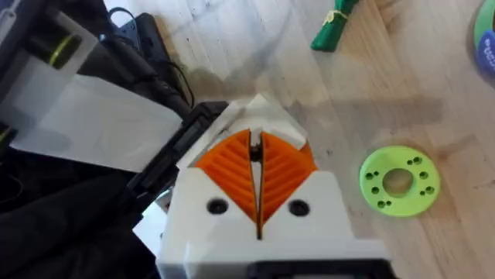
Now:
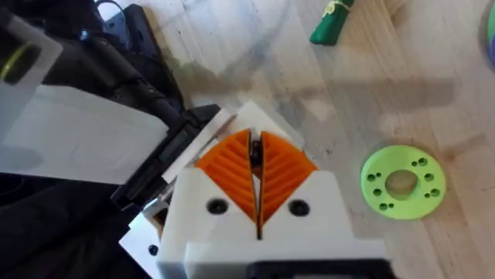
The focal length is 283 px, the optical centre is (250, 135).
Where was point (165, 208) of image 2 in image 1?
hidden
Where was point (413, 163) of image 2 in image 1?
[408, 162]
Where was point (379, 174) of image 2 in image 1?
[377, 173]
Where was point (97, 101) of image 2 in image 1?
[123, 93]
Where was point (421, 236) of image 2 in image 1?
[417, 234]
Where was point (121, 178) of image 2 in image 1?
[138, 166]
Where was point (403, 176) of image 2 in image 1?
[399, 174]
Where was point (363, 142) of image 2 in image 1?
[362, 143]
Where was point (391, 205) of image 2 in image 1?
[389, 203]
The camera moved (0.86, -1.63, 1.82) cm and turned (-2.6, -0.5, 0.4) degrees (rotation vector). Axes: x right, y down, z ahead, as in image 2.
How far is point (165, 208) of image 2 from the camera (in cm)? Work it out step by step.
Match in image 1: hidden, so can't triangulate
Depth by eye ≈ 24.6 cm
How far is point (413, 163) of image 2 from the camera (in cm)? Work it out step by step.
Match in image 1: (408, 162)
Lens distortion: small
With the camera's turn undone = (408, 162) rotated by (2.6, 0.5, -0.4) degrees = (411, 148)
Disparity in y = 148 - 163 = -15 px
Pixels from centre = 148 - 135 = 13 px
Depth = (focal length * move down - pixels from centre * move ahead) / disparity = (283 * (-1.63) - 13 * 1.82) / (-15) = (-461.29 - 23.66) / (-15) = -484.95 / (-15) = 32.3 cm
